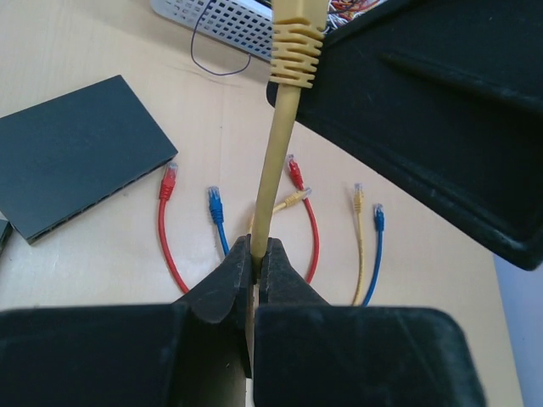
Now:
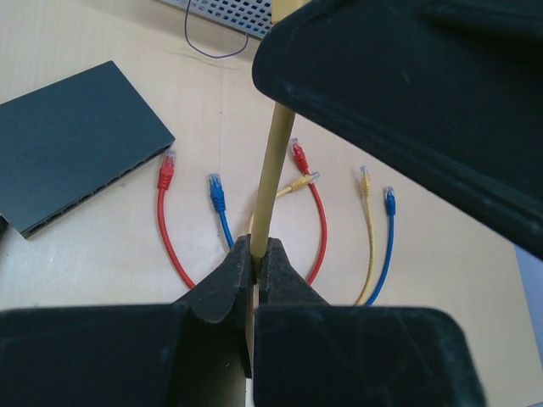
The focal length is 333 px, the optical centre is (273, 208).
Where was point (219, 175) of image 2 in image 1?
[218, 187]
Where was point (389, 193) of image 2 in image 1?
[379, 210]
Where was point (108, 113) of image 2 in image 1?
[115, 125]
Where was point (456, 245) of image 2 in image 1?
[441, 261]
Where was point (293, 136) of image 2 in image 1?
[289, 152]
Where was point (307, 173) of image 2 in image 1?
[301, 188]
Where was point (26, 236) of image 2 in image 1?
[31, 242]
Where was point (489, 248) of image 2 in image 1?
[473, 265]
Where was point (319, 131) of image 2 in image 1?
[314, 148]
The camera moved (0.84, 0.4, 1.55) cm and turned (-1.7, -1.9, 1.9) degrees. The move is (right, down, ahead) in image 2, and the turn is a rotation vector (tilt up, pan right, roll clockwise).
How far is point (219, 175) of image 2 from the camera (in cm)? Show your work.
Same point in image 1: (218, 187)
Lens distortion: small
Without the rotation = (218, 187) rotated by (1.7, 1.9, -1.9) degrees = (228, 179)
Parallax in x = 228 - 219 = 9 px, too small to triangulate
Depth by eye ≈ 37.4 cm
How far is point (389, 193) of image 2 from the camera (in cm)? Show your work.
Same point in image 1: (379, 210)
Lens distortion: small
Without the rotation = (379, 210) rotated by (1.7, 1.9, -1.9) degrees = (391, 196)
Parallax in y = 196 - 193 = 3 px, too small to triangulate
Depth by eye ≈ 49.5 cm
